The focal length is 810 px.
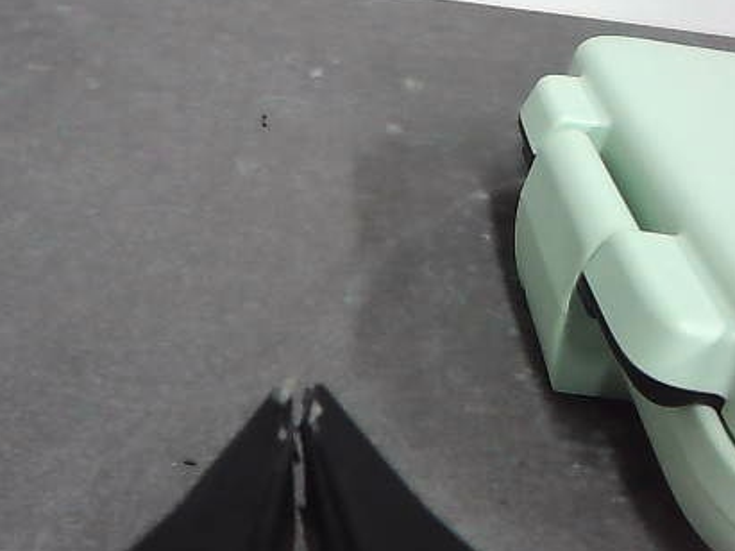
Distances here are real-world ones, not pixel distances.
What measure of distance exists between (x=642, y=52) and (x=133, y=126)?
10.07 inches

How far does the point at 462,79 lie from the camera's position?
0.553 m

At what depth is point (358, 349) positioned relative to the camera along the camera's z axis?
31.6 cm

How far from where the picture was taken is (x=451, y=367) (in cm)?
31.7

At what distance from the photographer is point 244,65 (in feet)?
1.690

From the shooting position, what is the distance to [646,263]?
24.9cm

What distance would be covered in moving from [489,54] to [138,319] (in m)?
0.388

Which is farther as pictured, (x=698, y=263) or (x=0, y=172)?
(x=0, y=172)

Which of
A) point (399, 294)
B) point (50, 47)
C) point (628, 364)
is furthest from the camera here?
point (50, 47)

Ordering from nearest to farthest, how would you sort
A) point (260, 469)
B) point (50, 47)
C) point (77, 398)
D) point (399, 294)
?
1. point (260, 469)
2. point (77, 398)
3. point (399, 294)
4. point (50, 47)

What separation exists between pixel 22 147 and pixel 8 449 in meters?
0.192

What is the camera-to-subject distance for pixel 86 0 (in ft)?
1.845

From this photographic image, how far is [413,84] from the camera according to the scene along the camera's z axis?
20.91 inches

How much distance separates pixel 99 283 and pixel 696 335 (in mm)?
215

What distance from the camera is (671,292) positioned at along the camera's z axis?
23.8 cm

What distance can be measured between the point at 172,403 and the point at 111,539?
0.054 meters

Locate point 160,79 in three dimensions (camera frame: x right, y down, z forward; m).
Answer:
(-0.125, -0.119, 0.477)

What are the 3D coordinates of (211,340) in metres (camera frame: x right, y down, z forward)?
(-0.059, 0.025, 0.305)

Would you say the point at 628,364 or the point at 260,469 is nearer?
the point at 260,469

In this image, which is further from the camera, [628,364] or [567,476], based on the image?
[567,476]

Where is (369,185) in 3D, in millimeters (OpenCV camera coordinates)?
(1, -47, 417)

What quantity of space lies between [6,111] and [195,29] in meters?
0.178

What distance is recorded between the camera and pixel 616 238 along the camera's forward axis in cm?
26.2
